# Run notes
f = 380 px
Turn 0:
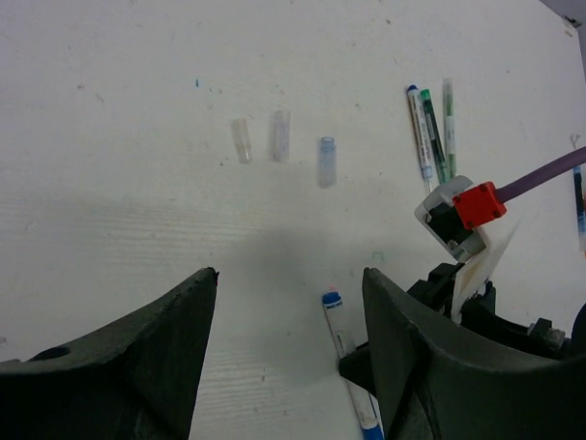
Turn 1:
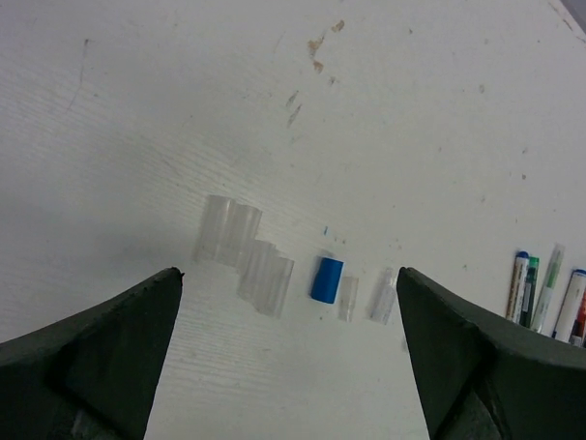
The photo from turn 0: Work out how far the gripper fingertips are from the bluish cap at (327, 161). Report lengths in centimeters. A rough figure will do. 20 cm.
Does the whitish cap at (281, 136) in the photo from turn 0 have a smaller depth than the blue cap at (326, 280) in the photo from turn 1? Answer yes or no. No.
